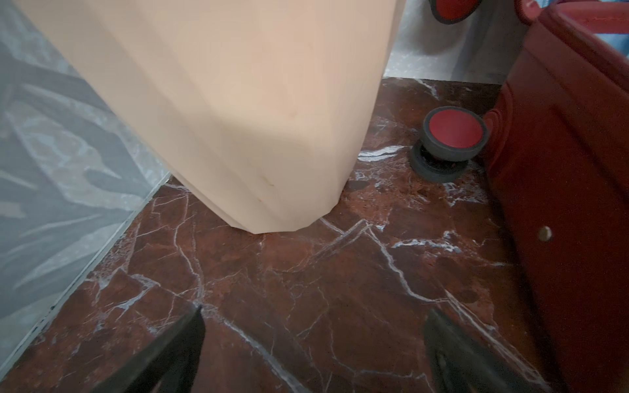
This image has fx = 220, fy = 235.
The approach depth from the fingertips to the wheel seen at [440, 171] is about 144 millimeters.
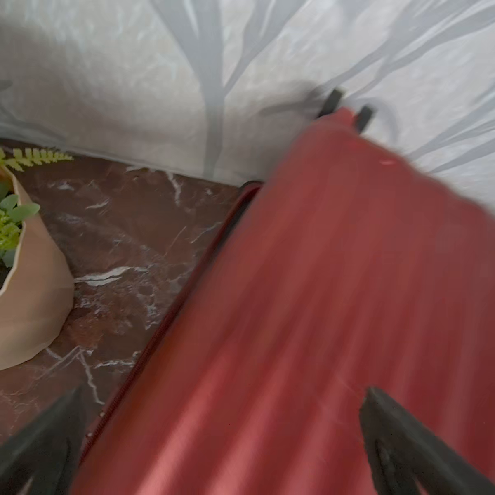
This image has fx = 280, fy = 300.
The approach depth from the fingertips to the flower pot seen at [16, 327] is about 117 millimeters.
